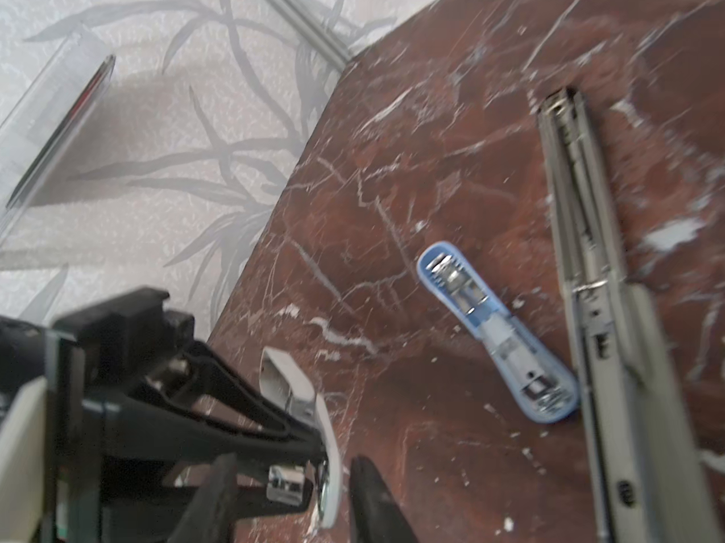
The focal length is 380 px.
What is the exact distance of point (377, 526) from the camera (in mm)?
73

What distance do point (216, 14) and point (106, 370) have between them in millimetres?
707

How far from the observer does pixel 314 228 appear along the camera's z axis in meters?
0.517

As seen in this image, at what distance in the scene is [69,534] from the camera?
0.427 ft

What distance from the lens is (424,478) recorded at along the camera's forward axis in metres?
0.253

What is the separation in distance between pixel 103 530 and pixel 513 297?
24.6 centimetres

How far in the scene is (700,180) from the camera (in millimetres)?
231

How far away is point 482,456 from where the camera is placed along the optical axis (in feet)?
0.779

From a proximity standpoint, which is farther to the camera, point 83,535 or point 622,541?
point 622,541

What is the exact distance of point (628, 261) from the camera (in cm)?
23.6

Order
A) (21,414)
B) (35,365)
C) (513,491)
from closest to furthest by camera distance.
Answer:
(21,414), (35,365), (513,491)

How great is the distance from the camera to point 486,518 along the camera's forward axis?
0.221 meters

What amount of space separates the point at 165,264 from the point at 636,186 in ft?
2.037

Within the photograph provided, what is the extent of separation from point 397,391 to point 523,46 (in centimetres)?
31.2

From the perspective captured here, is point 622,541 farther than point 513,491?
No

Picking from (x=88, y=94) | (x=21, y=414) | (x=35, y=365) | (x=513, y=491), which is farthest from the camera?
(x=88, y=94)

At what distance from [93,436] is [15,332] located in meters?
0.072

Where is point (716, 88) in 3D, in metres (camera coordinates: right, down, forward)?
(0.186, -0.094, 0.247)

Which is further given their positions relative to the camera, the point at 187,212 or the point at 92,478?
the point at 187,212

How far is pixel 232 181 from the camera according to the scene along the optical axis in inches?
26.76

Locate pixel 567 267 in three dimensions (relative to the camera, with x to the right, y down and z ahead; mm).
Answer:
(103, -3, 227)

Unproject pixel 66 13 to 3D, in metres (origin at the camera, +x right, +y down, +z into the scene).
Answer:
(-0.454, -0.373, 0.499)

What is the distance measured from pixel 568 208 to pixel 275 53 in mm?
654
